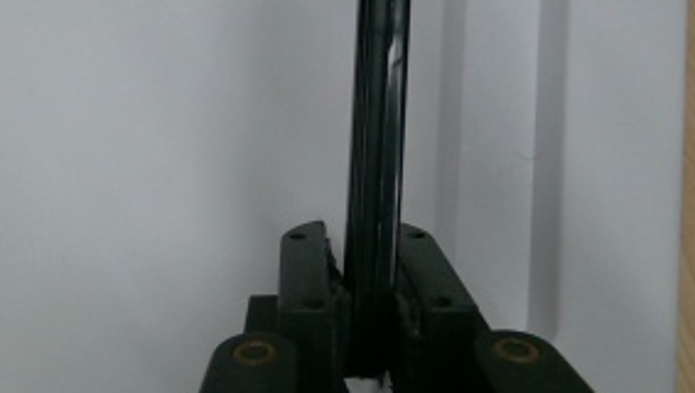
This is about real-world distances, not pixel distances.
Input: How far are pixel (659, 146) and pixel (634, 259) from each other?
Output: It comes to 3cm.
Input: What's the distance to pixel (519, 65) from the camera position?
Output: It's 15cm away.
Input: Give me the depth of pixel (602, 283).
Output: Close to 14cm.
